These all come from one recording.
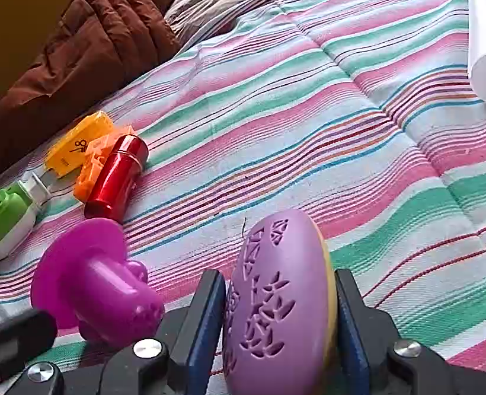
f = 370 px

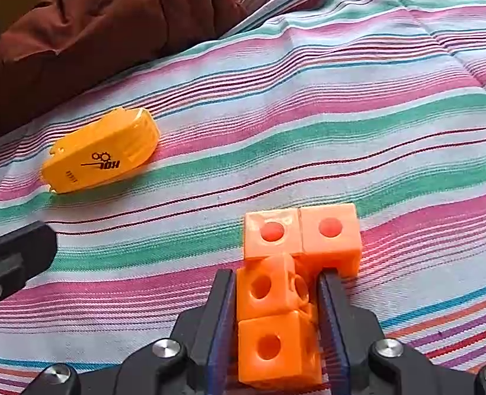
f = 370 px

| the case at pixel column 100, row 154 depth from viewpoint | 0.185 m |
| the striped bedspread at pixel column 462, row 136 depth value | 0.151 m |
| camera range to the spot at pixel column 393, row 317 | 0.111 m |
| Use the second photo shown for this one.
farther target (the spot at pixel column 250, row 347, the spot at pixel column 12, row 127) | The spot at pixel column 12, row 127 |
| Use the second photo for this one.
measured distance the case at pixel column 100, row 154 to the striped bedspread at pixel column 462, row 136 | 0.186 m |
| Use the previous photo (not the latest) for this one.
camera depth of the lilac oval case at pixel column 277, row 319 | 0.093 m |
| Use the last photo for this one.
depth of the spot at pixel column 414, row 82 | 0.185 m |
